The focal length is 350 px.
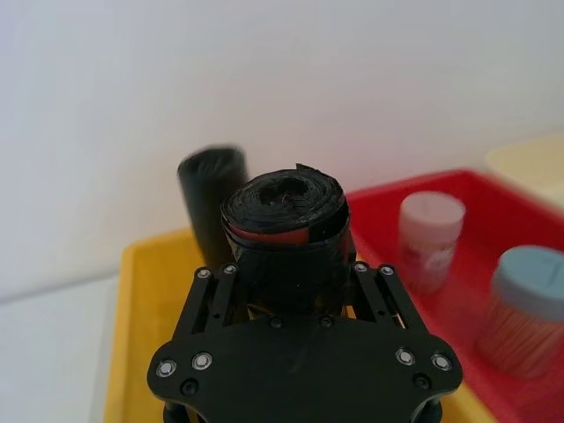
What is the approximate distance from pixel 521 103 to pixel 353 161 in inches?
9.94

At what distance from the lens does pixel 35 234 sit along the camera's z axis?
0.342 meters

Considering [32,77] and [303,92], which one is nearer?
[32,77]

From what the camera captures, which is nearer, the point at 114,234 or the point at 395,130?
the point at 114,234

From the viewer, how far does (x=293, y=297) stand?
0.135 meters

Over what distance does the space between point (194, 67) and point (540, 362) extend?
0.363m

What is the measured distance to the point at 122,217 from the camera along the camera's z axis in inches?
14.15

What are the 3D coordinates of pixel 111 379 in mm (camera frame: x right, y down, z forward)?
(-102, 97, 205)

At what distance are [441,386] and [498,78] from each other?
1.505 ft

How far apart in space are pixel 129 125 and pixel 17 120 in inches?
3.43

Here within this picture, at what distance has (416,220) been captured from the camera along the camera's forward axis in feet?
0.996

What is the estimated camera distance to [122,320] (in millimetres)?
245

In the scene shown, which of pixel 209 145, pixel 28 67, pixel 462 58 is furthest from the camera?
pixel 462 58

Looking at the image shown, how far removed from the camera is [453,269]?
1.198ft

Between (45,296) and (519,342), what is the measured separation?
0.454 meters

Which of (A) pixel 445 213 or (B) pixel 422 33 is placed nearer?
(A) pixel 445 213

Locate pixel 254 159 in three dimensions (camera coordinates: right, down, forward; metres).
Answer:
(-0.030, -0.061, 0.374)

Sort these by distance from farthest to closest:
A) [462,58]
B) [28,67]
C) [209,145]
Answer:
1. [462,58]
2. [209,145]
3. [28,67]

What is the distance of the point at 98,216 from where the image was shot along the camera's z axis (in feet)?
1.152

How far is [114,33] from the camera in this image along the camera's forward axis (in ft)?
0.925

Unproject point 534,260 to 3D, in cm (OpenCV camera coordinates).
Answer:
(17.7, 3.2, 24.2)

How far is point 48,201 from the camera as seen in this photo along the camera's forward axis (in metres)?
0.329

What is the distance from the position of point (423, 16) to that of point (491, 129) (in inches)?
7.57
